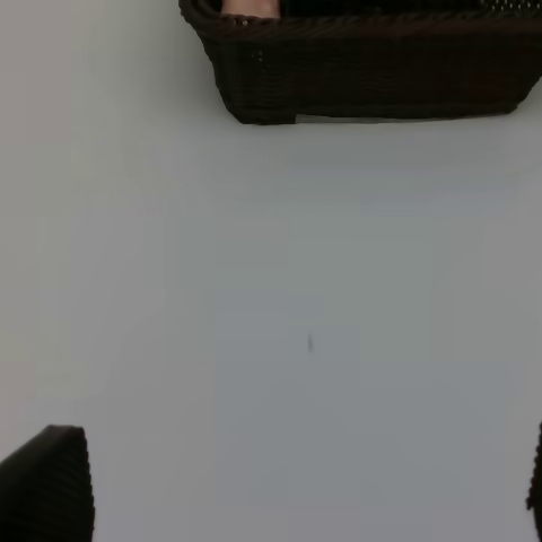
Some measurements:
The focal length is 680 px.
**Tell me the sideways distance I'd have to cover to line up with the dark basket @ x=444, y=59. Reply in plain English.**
Estimate: 105 mm right.

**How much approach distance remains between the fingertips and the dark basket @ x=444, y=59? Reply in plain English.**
Roughly 402 mm ahead of the tips.

